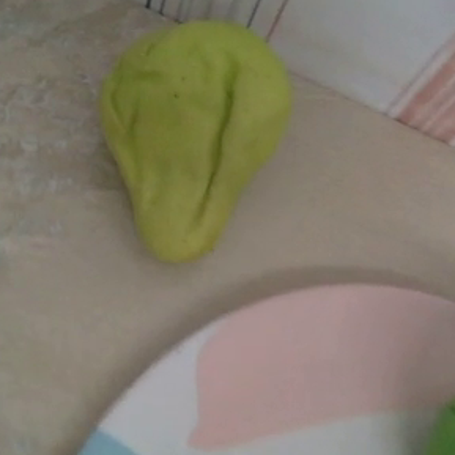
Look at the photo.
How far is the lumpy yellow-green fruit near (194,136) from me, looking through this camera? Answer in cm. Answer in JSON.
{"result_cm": 20.3}
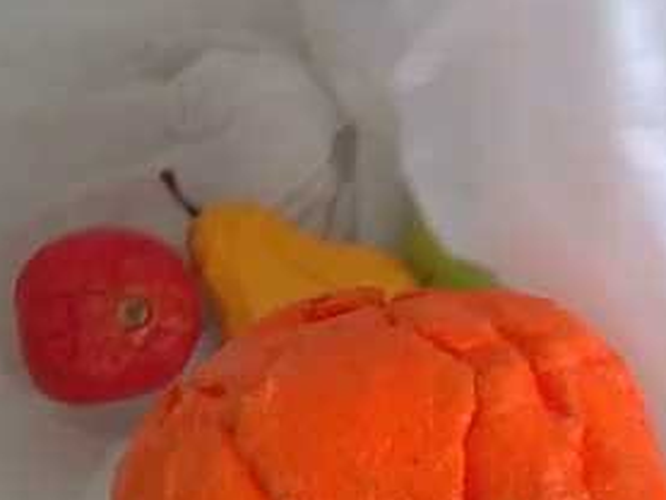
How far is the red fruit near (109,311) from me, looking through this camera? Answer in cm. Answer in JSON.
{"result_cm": 28.2}
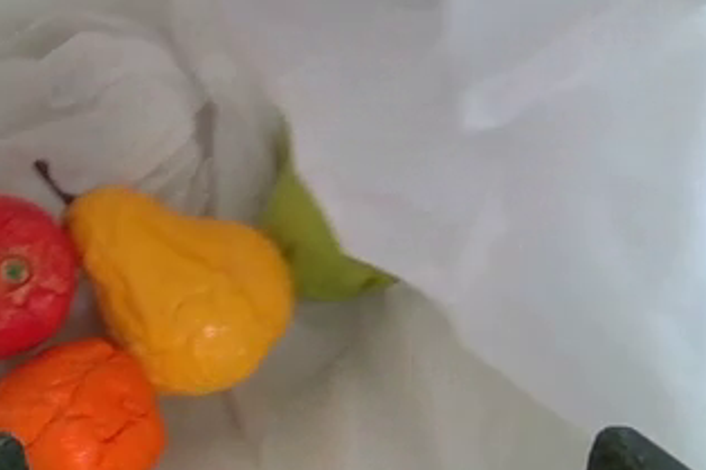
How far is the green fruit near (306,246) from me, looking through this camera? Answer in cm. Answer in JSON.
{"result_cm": 34.6}
